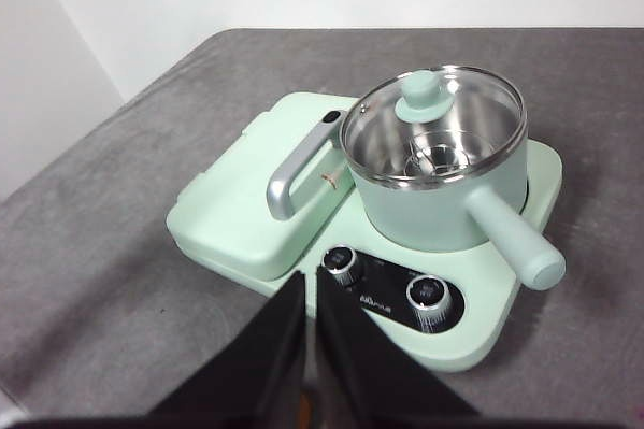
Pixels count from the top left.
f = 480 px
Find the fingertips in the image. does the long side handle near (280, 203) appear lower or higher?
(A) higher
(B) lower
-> (A)
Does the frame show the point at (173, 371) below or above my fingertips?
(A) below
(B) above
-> (A)
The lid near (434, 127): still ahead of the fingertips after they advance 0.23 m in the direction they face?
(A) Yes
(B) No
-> (A)
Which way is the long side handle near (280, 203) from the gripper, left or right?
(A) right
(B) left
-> (B)
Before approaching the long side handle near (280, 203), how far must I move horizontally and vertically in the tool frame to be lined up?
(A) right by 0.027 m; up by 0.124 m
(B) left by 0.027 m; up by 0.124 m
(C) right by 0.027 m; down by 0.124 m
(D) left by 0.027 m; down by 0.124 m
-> (D)
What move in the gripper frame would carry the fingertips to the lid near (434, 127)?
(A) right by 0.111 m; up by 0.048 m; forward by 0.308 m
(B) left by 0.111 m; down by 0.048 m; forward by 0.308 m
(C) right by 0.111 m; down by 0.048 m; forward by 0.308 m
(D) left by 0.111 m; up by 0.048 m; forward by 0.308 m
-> (C)
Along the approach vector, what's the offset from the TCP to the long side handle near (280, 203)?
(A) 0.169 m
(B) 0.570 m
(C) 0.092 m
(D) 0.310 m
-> (D)
